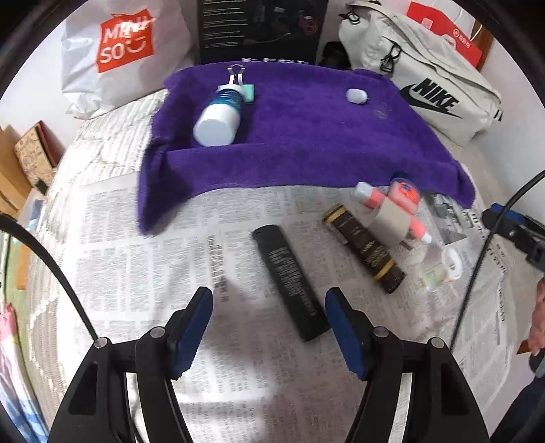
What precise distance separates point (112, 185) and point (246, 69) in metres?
0.231

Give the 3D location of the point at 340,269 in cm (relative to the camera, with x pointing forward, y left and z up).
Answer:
(14.2, -5.0, -2.3)

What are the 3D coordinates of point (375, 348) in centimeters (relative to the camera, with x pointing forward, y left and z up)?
(6.5, -4.1, -4.3)

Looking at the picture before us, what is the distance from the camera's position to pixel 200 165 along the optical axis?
138 millimetres

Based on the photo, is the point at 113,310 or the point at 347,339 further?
the point at 113,310

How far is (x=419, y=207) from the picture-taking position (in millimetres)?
176

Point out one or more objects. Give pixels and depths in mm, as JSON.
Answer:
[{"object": "newspaper", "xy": [143, 279], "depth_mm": 127}, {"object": "black bar", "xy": [290, 280], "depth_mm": 126}]

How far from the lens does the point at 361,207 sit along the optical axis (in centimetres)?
16.7

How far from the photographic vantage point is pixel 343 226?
14.7cm

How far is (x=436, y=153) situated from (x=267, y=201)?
0.233m

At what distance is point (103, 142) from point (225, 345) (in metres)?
0.279

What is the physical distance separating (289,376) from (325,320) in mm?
42

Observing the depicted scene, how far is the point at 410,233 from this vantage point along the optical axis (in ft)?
0.505

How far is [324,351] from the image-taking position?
0.115m

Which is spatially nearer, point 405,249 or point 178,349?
point 178,349

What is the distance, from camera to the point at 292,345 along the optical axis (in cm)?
11.6

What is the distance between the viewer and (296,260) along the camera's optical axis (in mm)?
134

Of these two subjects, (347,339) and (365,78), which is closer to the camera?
(347,339)
